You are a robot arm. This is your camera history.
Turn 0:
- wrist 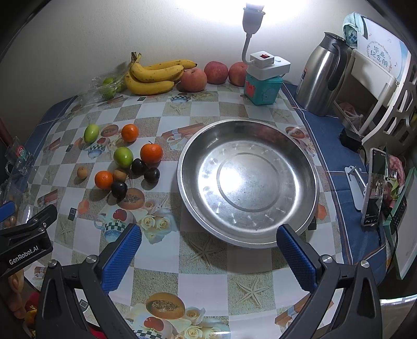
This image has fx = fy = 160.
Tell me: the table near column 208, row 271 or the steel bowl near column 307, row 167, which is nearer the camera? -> the table
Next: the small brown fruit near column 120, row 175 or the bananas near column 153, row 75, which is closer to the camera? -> the small brown fruit
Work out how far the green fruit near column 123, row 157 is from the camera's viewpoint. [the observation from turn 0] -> about 239 millimeters
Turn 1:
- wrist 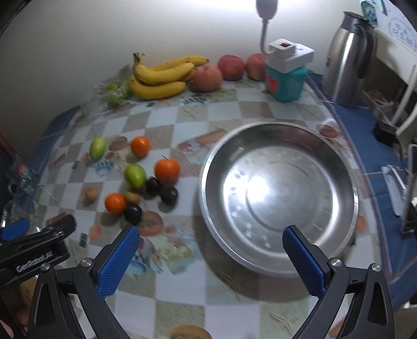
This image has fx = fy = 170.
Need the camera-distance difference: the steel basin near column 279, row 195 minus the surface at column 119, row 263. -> about 154 millimeters
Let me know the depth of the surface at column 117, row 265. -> about 71 millimeters
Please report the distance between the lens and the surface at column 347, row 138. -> about 266 millimeters
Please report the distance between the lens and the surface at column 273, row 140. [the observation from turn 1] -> about 270 millimeters
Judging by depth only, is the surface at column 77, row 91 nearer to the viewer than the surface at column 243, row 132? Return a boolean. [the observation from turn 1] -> false
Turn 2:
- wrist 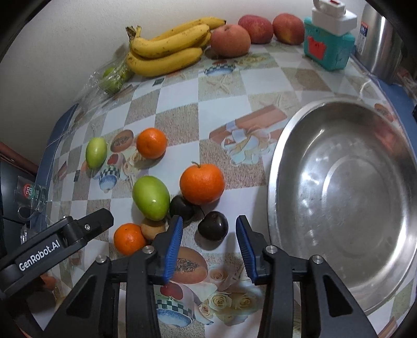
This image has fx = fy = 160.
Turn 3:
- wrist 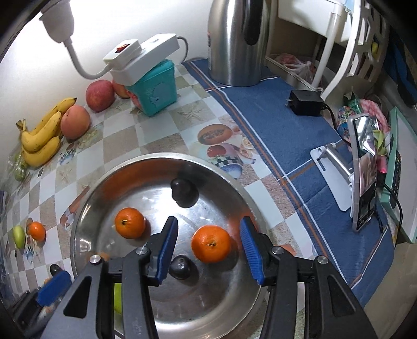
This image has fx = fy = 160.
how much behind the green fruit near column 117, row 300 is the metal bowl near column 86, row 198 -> about 48 millimeters
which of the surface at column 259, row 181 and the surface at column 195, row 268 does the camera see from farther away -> the surface at column 259, row 181
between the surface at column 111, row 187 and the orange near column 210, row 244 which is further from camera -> the surface at column 111, row 187
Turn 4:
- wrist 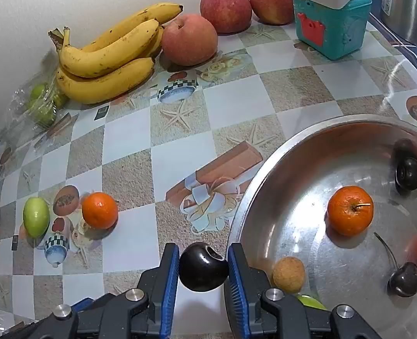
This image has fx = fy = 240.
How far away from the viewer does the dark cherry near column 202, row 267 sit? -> about 111 millimeters
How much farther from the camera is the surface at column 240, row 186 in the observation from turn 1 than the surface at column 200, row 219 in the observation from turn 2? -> 89 millimeters
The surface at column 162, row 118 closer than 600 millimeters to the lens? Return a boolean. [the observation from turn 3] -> true
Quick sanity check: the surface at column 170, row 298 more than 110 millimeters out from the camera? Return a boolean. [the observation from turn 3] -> true
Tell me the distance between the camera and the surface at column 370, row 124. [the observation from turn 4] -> about 163 millimeters
